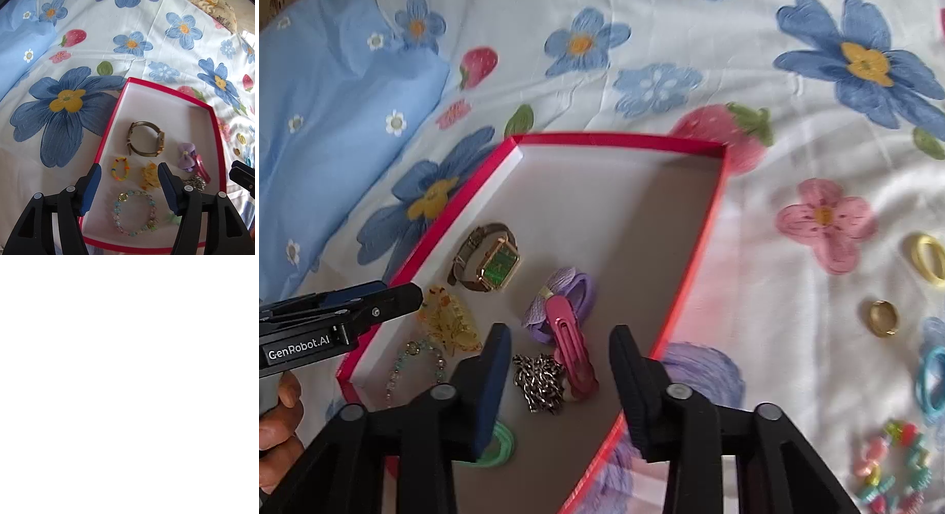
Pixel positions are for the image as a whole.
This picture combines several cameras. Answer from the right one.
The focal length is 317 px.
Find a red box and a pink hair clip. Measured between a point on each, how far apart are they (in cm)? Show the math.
Red box: at (690, 267), depth ≈ 14.5 cm
Pink hair clip: at (573, 345), depth ≈ 16.4 cm
Offset across the image ≈ 7.0 cm
Depth offset = 16.4 - 14.5 = 1.9 cm
Total distance = √(offset across the image² + depth offset²) = √(7.0² + 1.9²) = 7.3 cm
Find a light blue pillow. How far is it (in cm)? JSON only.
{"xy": [309, 115], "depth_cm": 52.5}
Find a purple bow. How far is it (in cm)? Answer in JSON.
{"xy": [567, 291], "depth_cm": 18.7}
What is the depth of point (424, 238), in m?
0.261
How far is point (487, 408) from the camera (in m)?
0.079
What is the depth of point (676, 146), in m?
0.212
